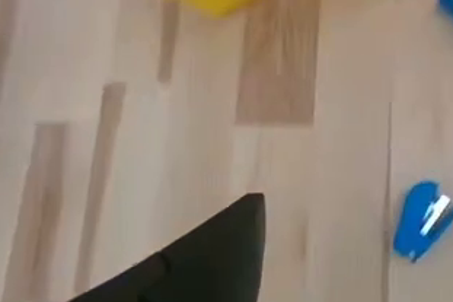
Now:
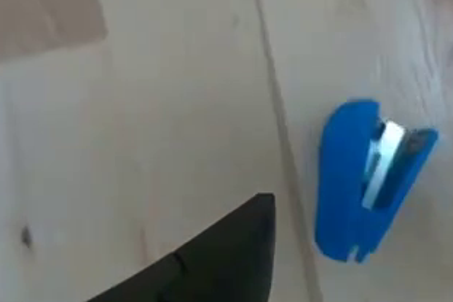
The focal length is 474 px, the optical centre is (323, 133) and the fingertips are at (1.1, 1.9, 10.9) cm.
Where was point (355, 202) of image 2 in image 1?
[416, 231]
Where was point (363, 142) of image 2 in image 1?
[426, 202]
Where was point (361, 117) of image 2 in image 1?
[428, 190]
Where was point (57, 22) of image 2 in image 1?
[291, 109]
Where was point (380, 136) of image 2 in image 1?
[436, 201]
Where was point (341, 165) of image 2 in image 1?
[412, 212]
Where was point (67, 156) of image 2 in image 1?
[280, 181]
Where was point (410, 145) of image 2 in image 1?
[451, 210]
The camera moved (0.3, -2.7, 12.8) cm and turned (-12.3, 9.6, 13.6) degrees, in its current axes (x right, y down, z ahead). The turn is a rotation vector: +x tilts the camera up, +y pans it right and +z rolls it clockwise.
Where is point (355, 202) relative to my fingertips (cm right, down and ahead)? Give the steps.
Match in image 1: (416, 231)
Lens distortion: small
With the camera's turn undone = (416, 231) rotated by (12.3, -9.6, -13.6) degrees = (343, 113)
Shift in y = 113 - 202 = -89 px
Pixels from centre = 113 - 133 = -20 px
Depth = (focal length · move down - pixels from centre · move ahead) / shift = (474 · (-2.7) - (-20) · 12.8) / (-89) = (-1279.8 - (-256)) / (-89) = -1023.8 / (-89) = 11.5 cm
Right of the camera = (x - centre x) · depth / focal length = (355 - 323) · 11.5 / 474 = 0.8 cm
Down from the camera = (y - centre y) · depth / focal length = (202 - 133) · 11.5 / 474 = 1.7 cm
Offset = (right, down, depth) - fingertips = (0.8, 1.7, 11.5) - (1.1, 1.9, 10.9) = (-0.3, -0.2, 0.6) cm
Would closing now pinch that exact spot? maybe
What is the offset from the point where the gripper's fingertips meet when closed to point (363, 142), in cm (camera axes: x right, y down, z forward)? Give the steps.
Match in image 1: (426, 202)
Lens distortion: small
With the camera's turn undone = (426, 202) rotated by (12.3, -9.6, -13.6) degrees = (346, 84)
Shift in y = 84 - 142 = -58 px
Pixels from centre = 84 - 133 = -49 px
Depth = (focal length · move down - pixels from centre · move ahead) / shift = (474 · (-2.7) - (-49) · 12.8) / (-58) = (-1279.8 - (-627.2)) / (-58) = -652.6 / (-58) = 11.3 cm
Right of the camera = (x - centre x) · depth / focal length = (363 - 323) · 11.3 / 474 = 1.0 cm
Down from the camera = (y - centre y) · depth / focal length = (142 - 133) · 11.3 / 474 = 0.2 cm
Offset = (right, down, depth) - fingertips = (1.0, 0.2, 11.3) - (1.1, 1.9, 10.9) = (-0.1, -1.7, 0.4) cm
Would closing now pinch that exact spot? maybe
